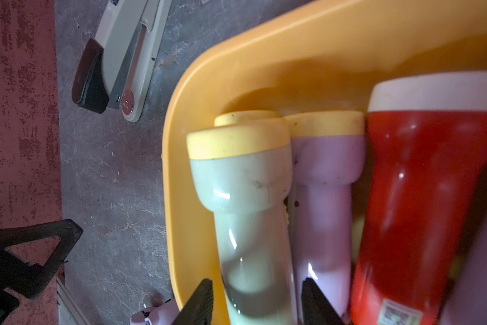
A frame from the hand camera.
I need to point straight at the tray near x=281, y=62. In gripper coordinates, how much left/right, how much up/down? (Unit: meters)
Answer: Shift 0.012m to the right and 0.090m up.
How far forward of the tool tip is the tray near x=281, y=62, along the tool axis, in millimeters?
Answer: 50mm in the pointing direction.
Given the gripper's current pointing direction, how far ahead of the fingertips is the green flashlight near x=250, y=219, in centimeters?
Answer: That'd be 0.5cm.
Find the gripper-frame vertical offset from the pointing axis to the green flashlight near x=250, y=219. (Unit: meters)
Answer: You'd move 0.036m up.
